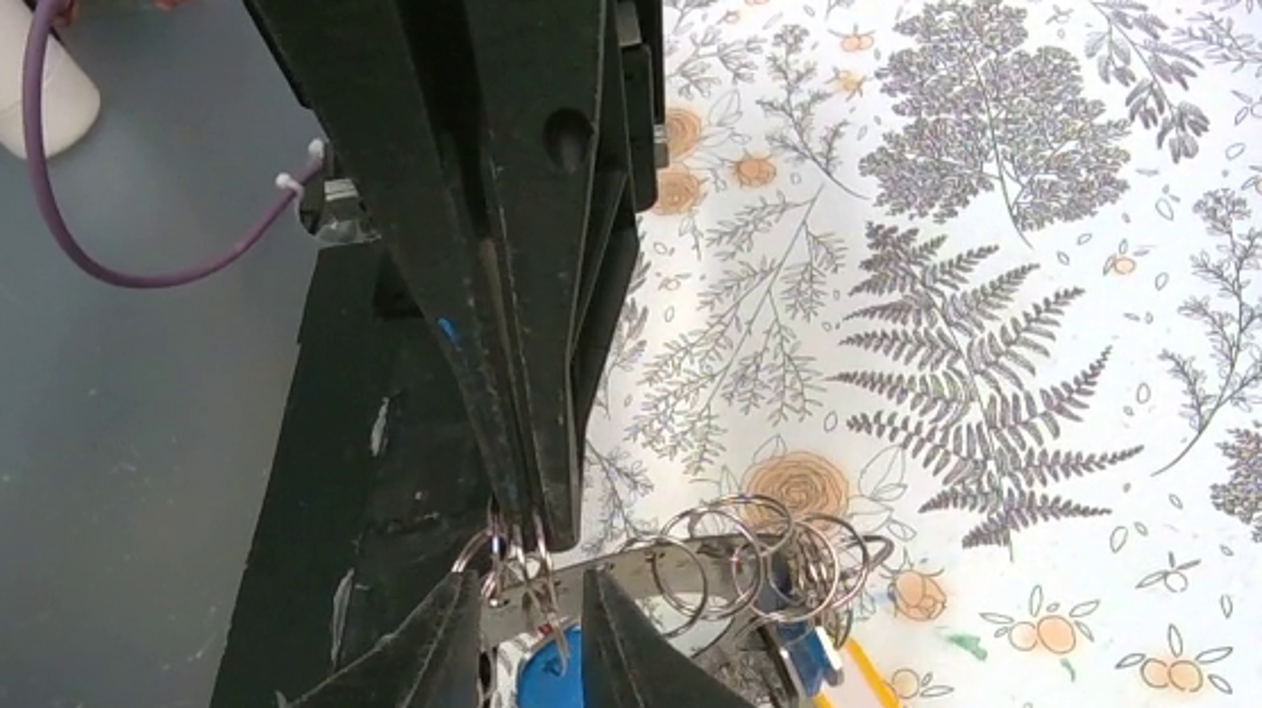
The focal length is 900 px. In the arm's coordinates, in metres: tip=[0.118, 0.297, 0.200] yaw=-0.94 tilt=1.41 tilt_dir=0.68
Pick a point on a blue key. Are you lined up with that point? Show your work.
Blue key: at (548, 686)
Where the gripper would land, going straight down: (575, 656)
Gap right in the image ≈ -0.007 m
Gap up in the image ≈ -0.003 m
Image right, in the arm's axes = (cos(yaw), sin(yaw)) = (cos(-0.94), sin(-0.94)) = (0.590, -0.808)
Image up, in the arm's axes = (-sin(yaw), cos(yaw)) = (0.808, 0.590)
Move = gap right * image right + gap up * image up = -0.007 * (0.590, -0.808) + (-0.003) * (0.808, 0.590) = (-0.007, 0.004) m
New position = tip + move = (0.118, 0.297) + (-0.007, 0.004) = (0.111, 0.301) m
Length of the move = sqrt((-0.007)^2 + 0.004^2) = 0.008 m
Lined up (within 0.02 m)? 0.008 < 0.02, so yes
